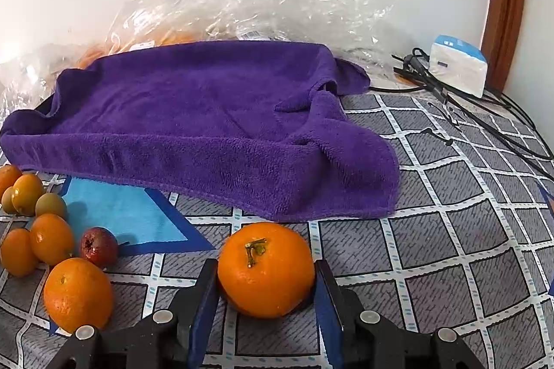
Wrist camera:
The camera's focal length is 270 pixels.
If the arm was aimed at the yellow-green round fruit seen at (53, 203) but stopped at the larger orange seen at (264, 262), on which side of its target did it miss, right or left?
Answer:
Right
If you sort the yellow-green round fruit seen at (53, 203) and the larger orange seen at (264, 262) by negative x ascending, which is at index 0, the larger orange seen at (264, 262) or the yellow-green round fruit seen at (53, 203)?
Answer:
The larger orange
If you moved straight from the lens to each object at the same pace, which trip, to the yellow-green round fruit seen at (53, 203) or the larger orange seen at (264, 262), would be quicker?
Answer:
The larger orange
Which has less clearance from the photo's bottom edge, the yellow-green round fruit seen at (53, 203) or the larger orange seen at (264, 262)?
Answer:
The larger orange
